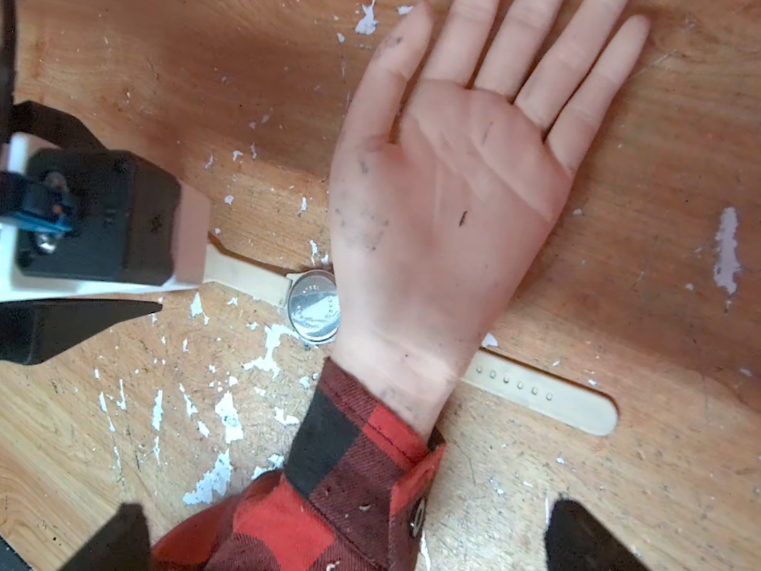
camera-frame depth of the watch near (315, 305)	9.1 inches
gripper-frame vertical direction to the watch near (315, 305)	down
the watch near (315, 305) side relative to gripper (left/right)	left
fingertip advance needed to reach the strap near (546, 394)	3.3 inches
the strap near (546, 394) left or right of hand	right
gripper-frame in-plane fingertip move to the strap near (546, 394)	right by 3.0 inches, down by 1.6 inches
